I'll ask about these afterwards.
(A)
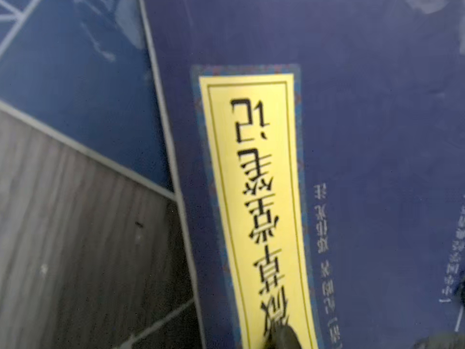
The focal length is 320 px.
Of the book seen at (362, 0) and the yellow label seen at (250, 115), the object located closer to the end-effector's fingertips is the yellow label.
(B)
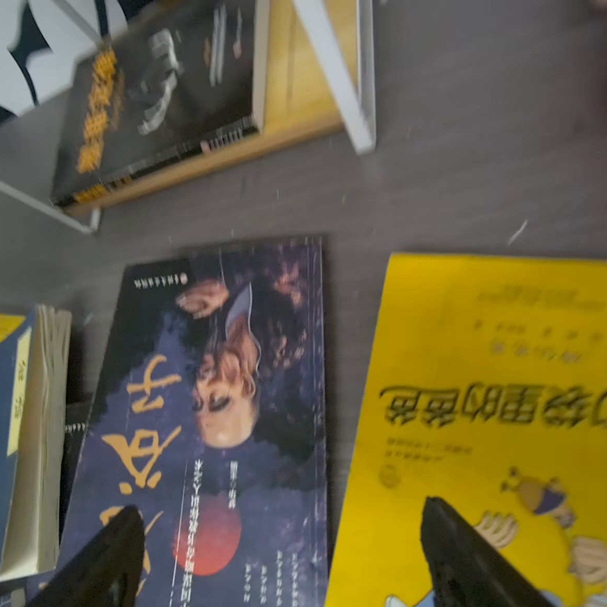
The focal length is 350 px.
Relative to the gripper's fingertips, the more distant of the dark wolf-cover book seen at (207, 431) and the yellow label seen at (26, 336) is the yellow label.
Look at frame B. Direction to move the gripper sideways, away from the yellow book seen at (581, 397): left.
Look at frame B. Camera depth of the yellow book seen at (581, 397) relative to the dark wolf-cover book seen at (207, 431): closer.
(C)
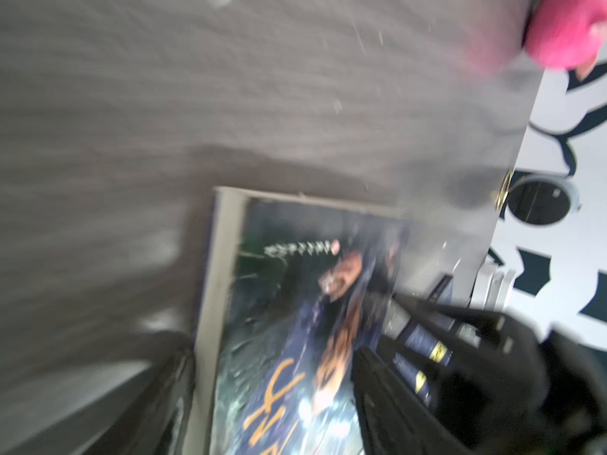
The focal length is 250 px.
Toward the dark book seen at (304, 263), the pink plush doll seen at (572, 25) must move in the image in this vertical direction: down.
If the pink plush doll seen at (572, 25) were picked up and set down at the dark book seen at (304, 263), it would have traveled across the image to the left.
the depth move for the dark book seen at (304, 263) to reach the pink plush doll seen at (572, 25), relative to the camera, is farther
